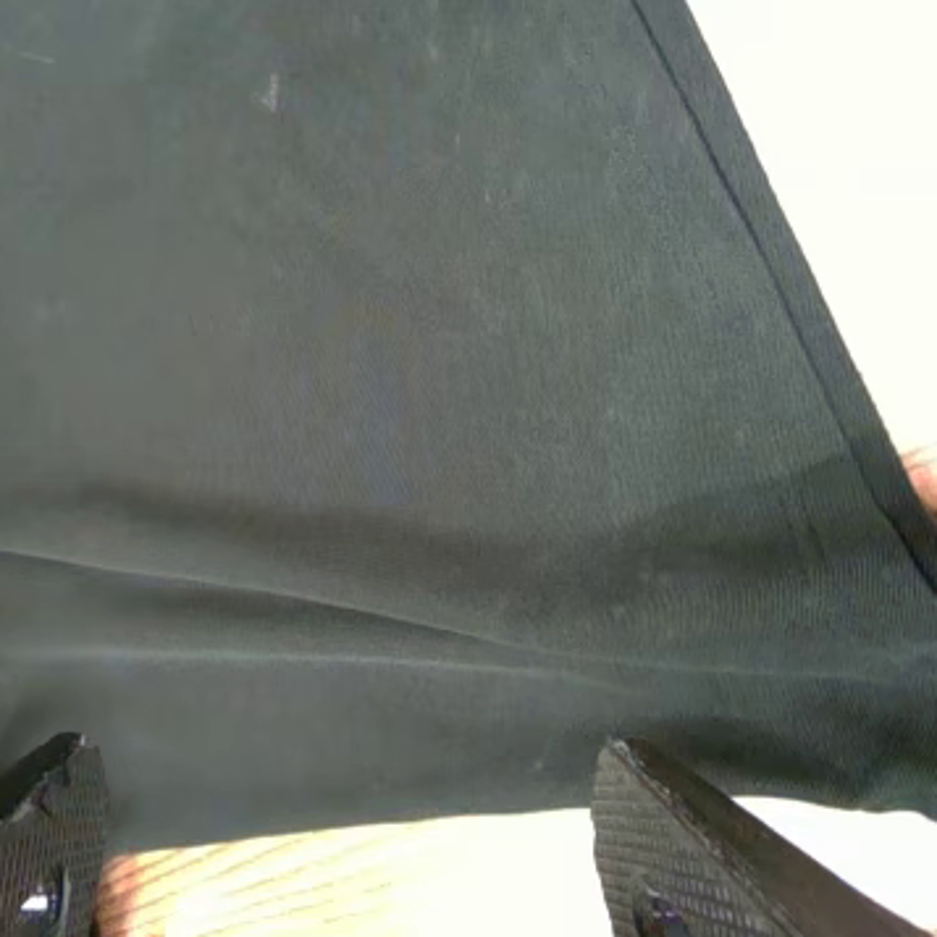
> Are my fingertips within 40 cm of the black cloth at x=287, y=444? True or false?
True
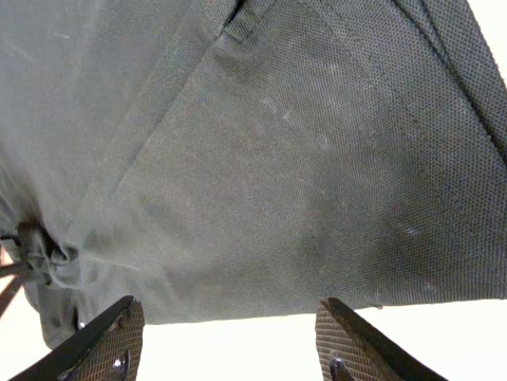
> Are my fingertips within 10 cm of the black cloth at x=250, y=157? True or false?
True
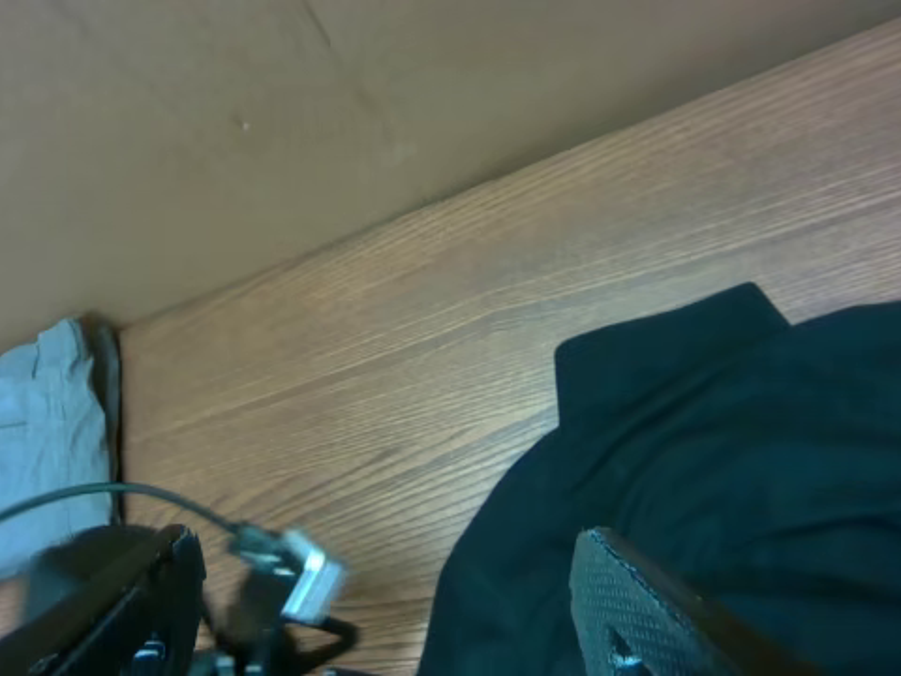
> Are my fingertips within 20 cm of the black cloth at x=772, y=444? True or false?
False
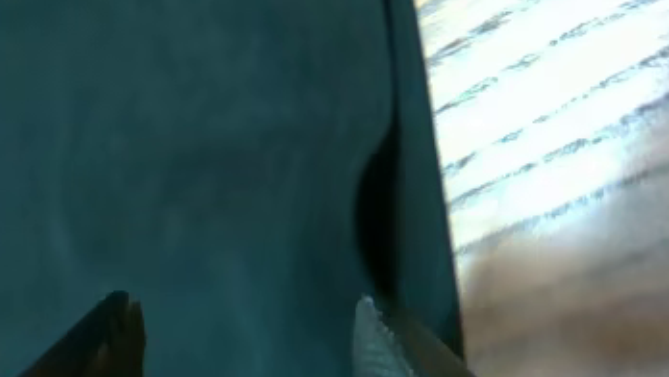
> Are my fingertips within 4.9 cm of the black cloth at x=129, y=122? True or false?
False
